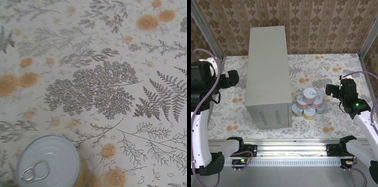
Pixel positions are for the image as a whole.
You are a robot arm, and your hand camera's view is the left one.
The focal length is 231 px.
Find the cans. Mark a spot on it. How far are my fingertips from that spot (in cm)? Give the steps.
Where the fingertips would meet: pixel (105, 179), depth ≈ 9.3 cm
Cans: pixel (50, 166), depth ≈ 26.4 cm
Forward = object depth - fingertip depth = 26.4 - 9.3 = 17.1 cm
Right of the fingertips ≈ -6.0 cm
Down from the fingertips ≈ 5.0 cm
Distance = √(forward² + right² + down²) = √(17.1² + (-6.0)² + 5.0²) = 18.8 cm
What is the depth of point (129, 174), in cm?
30.7
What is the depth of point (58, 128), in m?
0.350
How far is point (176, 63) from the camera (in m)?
0.383
